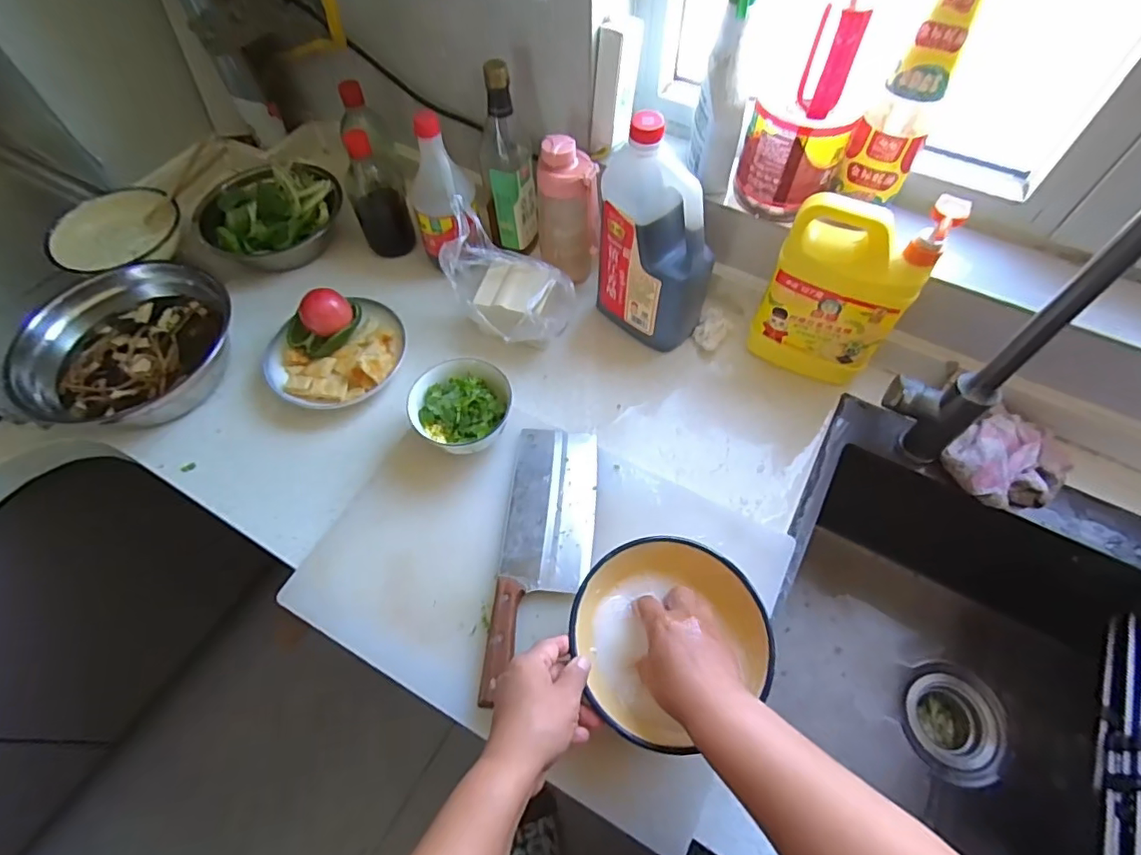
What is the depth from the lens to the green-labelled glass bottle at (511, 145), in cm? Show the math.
Opposite edges: (491, 58), (518, 251)
Real size across the view ≈ 25.8 cm
Size in the image = √((518 - 491)² + (251 - 58)²) = 195 px
Focal length ≈ 550 px
Distance = focal length · real size / size in the image = 550 · 25.8 / 195 = 72.8 cm
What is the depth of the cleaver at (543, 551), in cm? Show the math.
Opposite edges: (533, 428), (491, 707)
Real size across the view ≈ 29.4 cm
Size in the image = √((533 - 491)² + (707 - 428)²) = 282 px
Distance = focal length · real size / size in the image = 550 · 29.4 / 282 = 57.3 cm
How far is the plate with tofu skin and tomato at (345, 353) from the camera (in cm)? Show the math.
Opposite edges: (264, 353), (404, 353)
Real size across the view ≈ 17.4 cm
Size in the image = 404 - 264 = 140 px
Distance = focal length · real size / size in the image = 550 · 17.4 / 140 = 68.4 cm
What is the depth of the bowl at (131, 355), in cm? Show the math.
Opposite edges: (5, 354), (229, 352)
Real size across the view ≈ 27.5 cm
Size in the image = √((229 - 5)² + (354 - 352)²) = 224 px
Distance = focal length · real size / size in the image = 550 · 27.5 / 224 = 67.5 cm
